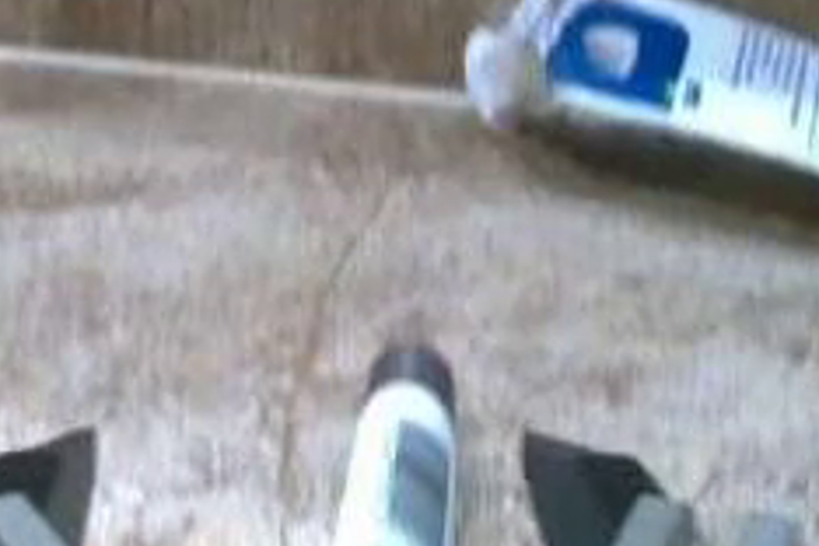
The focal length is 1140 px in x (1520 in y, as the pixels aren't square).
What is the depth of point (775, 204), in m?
0.34
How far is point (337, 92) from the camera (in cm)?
41.7
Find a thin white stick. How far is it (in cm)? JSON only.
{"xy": [393, 481], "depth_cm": 22.5}
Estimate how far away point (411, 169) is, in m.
0.37
